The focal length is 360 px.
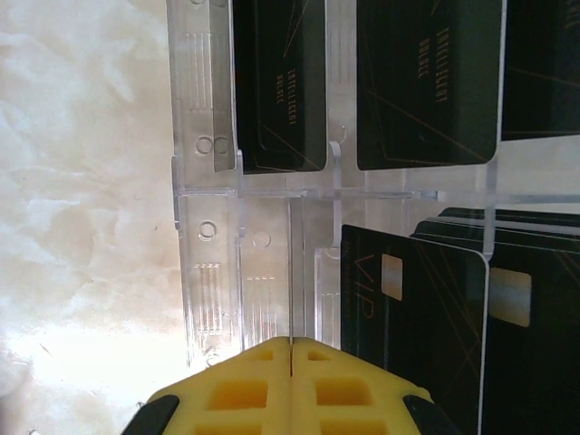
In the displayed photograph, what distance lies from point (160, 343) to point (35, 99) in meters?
0.119

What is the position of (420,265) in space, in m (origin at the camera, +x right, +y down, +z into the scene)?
(0.031, 0.011, 0.085)

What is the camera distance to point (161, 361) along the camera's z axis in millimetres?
165

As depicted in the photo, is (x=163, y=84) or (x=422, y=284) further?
(x=163, y=84)

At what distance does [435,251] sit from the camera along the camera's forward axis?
81 millimetres

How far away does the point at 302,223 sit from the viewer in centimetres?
15.9

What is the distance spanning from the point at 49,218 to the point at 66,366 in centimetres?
6.8

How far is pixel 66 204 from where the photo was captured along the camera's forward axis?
15.3cm

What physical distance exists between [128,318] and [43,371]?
0.046 meters

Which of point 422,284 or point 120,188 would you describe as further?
point 120,188

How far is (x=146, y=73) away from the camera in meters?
0.150

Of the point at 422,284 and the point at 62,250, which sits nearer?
the point at 422,284

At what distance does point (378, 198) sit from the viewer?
0.151 meters

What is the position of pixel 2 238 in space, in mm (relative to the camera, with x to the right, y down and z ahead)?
(-125, 8, 153)

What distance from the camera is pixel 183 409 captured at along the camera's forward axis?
6.0 centimetres

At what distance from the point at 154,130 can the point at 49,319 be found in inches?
3.82

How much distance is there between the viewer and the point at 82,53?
14.7cm

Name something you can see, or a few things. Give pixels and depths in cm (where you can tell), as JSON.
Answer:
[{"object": "clear plastic stand", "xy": [214, 271]}, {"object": "thin clear divider", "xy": [291, 263]}, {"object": "bare marbled table", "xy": [82, 227], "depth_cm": 15.5}]
